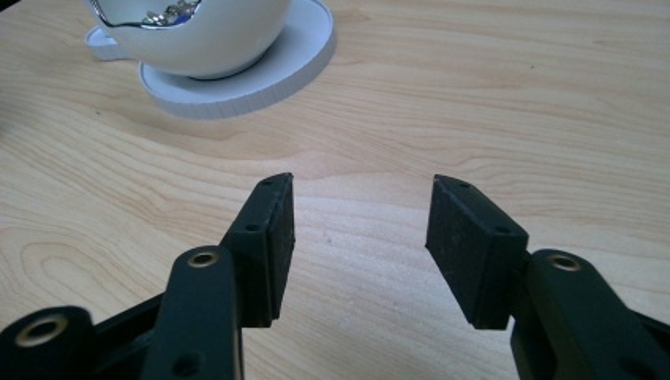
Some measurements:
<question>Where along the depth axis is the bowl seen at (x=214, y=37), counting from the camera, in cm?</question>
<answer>20.8 centimetres</answer>
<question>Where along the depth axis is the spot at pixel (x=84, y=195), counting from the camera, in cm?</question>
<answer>22.8 centimetres</answer>
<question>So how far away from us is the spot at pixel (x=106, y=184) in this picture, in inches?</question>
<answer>9.1 inches</answer>
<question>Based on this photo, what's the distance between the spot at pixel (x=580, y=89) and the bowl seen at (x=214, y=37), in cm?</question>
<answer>23.2 centimetres</answer>
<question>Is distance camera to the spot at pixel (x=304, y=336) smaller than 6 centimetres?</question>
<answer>No</answer>
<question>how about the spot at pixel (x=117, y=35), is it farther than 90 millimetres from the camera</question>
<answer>Yes</answer>
